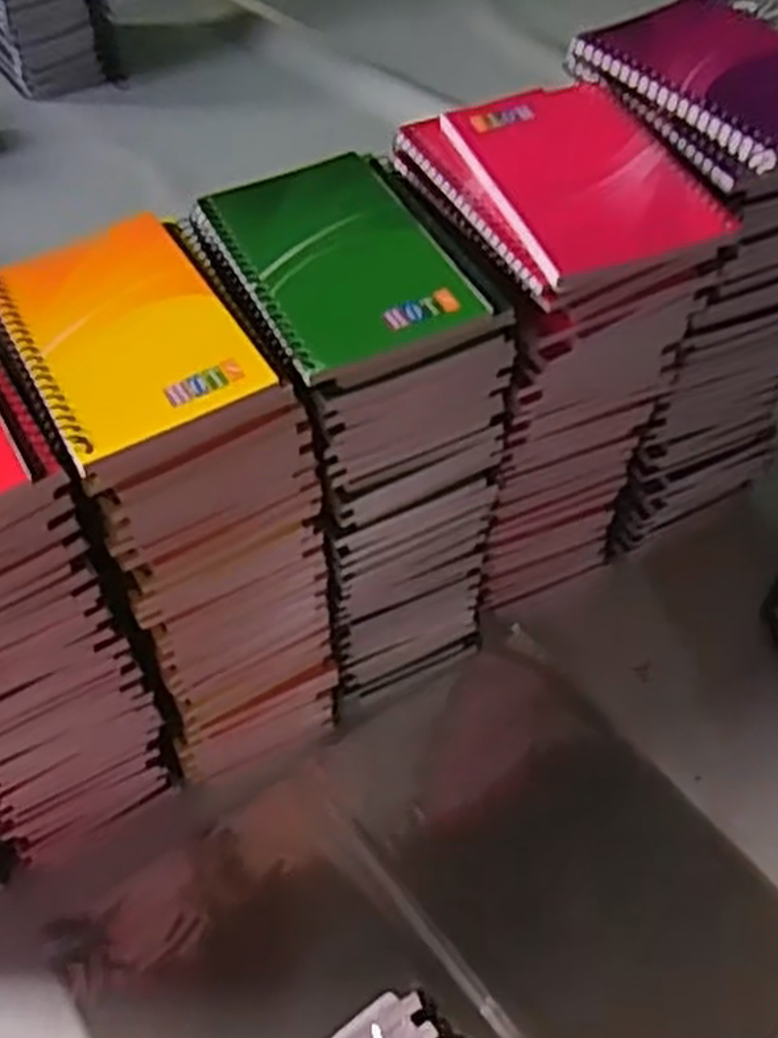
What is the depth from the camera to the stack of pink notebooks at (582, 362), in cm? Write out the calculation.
Edges: (499, 98), (596, 568)
True size parallel to the image plane ≈ 26.0 cm
Apparent size = √((596 − 499)² + (568 − 98)²) = 480 px
Focal length ≈ 980 px
Distance = focal length × true size / apparent size = 980 × 26.0 / 480 = 53.1 cm
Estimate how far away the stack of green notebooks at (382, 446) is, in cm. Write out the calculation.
Edges: (316, 162), (472, 647)
True size parallel to the image plane ≈ 26.5 cm
Apparent size = √((472 − 316)² + (647 − 162)²) = 509 px
Distance = focal length × true size / apparent size = 980 × 26.5 / 509 = 51.0 cm
